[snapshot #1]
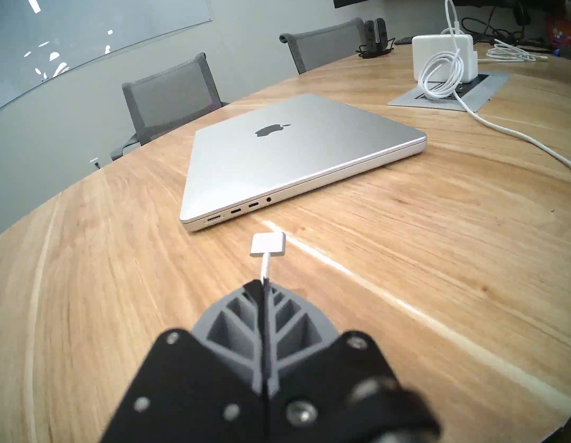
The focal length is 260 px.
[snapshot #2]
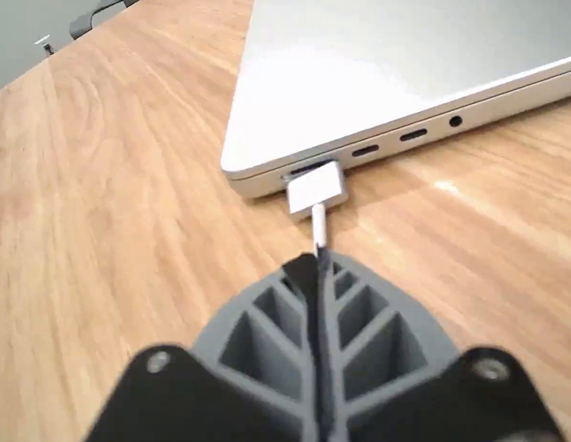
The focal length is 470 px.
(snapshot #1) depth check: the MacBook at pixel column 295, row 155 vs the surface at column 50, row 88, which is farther surface at column 50, row 88
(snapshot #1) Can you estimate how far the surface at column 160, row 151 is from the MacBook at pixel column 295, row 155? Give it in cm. 35
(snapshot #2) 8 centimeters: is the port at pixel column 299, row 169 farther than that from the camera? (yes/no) Yes.
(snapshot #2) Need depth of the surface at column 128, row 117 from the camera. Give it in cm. 26
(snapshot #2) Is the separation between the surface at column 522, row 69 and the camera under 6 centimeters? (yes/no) No.
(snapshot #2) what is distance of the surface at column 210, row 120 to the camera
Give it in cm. 21
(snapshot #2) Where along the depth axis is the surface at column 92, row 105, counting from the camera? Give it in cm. 30
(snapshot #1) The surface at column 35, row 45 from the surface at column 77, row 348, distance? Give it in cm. 246
